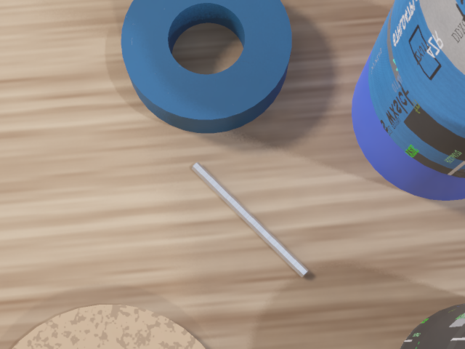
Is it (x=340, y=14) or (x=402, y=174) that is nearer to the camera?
(x=402, y=174)

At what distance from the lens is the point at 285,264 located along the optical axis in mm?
292

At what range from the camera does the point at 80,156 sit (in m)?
0.30

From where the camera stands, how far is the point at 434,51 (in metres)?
0.20

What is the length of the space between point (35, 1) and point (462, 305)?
0.729ft

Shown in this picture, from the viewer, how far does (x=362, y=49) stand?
1.029 ft

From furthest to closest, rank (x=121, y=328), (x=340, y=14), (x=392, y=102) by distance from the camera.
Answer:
(x=340, y=14) → (x=121, y=328) → (x=392, y=102)

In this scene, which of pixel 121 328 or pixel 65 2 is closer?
pixel 121 328

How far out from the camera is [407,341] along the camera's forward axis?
27.3 cm

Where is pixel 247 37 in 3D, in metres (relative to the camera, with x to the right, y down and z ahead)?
(0.006, -0.057, 0.295)

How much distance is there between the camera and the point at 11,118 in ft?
1.01

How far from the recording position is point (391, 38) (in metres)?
0.23

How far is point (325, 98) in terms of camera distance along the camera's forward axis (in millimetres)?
308

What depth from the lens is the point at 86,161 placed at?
302 mm

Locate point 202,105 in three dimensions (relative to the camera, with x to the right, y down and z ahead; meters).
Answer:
(-0.012, -0.028, 0.288)

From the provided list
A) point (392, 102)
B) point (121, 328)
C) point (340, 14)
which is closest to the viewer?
point (392, 102)

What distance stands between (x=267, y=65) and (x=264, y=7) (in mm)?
26

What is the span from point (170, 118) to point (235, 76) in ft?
0.11

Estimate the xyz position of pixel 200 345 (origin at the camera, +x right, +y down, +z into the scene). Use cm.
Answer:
(-1.3, 6.7, 28.0)

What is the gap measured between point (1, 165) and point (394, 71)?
6.64 inches

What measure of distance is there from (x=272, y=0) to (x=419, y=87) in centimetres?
10.2

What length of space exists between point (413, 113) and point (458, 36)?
2.14 inches

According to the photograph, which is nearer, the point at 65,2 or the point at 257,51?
the point at 257,51
